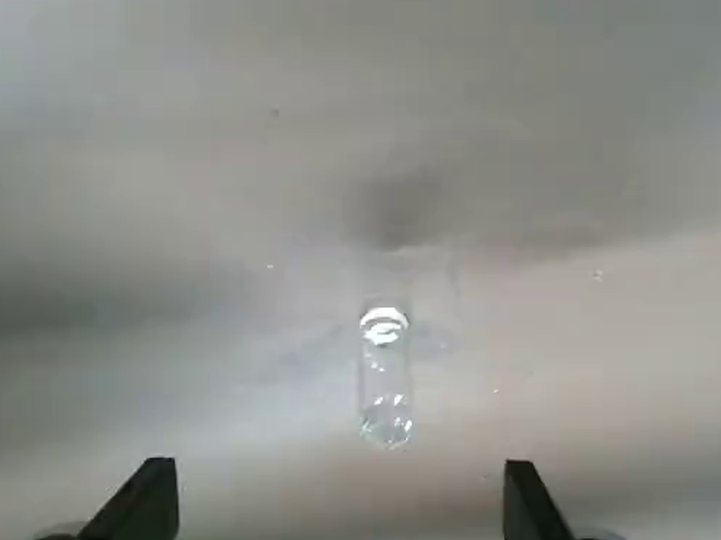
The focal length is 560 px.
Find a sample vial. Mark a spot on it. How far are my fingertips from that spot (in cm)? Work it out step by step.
Where the fingertips would meet: at (344, 468), depth ≈ 15.6 cm
Sample vial: at (385, 377), depth ≈ 32.6 cm
Ahead = object depth - fingertip depth = 32.6 - 15.6 = 17.0 cm
Right of the fingertips ≈ 1.5 cm
Down from the fingertips ≈ 0.2 cm
Straight-line distance = sqrt(ahead^2 + right^2 + down^2) = sqrt(17.0^2 + 1.5^2 + 0.2^2) = 17.1 cm
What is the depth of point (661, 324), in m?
0.299
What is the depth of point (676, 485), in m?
0.408
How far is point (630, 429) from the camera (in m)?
0.361
